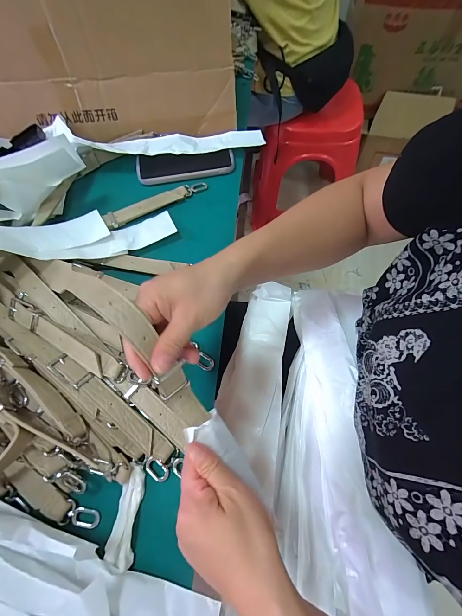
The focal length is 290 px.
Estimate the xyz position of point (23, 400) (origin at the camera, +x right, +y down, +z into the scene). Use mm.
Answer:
(-250, 112, 348)

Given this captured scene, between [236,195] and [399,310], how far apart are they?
35.2 centimetres

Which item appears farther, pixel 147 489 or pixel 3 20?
pixel 3 20

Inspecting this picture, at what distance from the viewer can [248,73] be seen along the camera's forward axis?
0.65m

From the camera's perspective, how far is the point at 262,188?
1183mm

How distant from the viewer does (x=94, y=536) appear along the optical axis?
302 mm

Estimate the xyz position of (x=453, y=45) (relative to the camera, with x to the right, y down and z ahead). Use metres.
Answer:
(0.747, -0.881, 0.967)

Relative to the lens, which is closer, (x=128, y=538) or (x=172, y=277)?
(x=172, y=277)

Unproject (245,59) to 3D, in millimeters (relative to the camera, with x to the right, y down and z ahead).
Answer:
(33, -581, 673)

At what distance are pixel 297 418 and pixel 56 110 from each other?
0.68m

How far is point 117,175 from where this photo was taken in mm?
532

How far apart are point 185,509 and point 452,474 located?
191 millimetres

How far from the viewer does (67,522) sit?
1.008 feet

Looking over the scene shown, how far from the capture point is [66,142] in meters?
0.42

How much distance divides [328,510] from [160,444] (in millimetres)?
228

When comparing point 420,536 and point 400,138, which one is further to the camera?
point 400,138

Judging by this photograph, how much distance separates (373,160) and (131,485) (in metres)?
1.50

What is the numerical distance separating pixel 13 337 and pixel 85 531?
24.4 cm

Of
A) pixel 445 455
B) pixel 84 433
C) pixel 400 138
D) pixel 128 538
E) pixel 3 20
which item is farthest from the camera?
pixel 400 138

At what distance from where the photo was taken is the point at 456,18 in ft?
2.95

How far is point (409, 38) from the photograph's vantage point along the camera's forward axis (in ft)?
3.17

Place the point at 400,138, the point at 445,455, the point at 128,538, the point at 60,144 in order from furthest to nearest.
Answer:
the point at 400,138 > the point at 60,144 > the point at 128,538 > the point at 445,455

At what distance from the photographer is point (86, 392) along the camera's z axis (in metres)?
0.34
